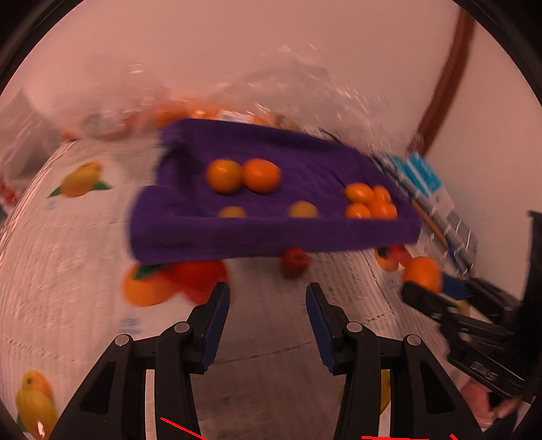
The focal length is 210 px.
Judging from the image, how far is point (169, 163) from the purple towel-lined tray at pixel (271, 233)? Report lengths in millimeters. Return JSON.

{"answer_mm": 110}

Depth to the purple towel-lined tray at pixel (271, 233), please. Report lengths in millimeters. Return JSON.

{"answer_mm": 153}

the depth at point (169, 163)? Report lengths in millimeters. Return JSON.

{"answer_mm": 163}

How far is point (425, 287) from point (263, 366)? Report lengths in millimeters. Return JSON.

{"answer_mm": 130}

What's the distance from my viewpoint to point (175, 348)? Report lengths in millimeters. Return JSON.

{"answer_mm": 62}

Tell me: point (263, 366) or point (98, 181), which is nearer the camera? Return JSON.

{"answer": "point (263, 366)"}

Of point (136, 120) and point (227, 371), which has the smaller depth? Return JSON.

{"answer": "point (227, 371)"}

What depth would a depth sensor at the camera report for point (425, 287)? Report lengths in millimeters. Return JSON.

{"answer_mm": 120}

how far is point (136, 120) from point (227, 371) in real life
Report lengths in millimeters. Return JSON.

{"answer_mm": 308}

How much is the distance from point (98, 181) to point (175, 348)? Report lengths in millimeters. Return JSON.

{"answer_mm": 217}

